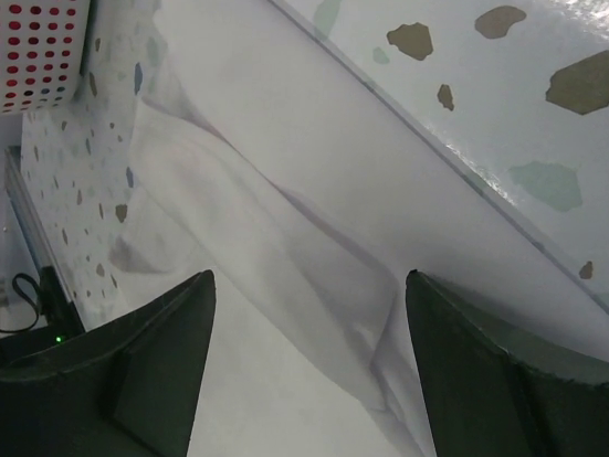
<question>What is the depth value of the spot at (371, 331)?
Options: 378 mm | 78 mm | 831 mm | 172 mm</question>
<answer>172 mm</answer>
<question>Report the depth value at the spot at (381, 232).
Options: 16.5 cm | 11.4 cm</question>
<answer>16.5 cm</answer>
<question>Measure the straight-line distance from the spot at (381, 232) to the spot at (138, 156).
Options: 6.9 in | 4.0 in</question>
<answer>6.9 in</answer>
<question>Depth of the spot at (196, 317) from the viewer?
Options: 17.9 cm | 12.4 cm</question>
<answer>12.4 cm</answer>
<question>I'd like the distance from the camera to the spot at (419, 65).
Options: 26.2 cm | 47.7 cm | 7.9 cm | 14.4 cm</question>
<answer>14.4 cm</answer>
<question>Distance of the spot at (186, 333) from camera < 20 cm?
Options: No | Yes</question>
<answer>Yes</answer>
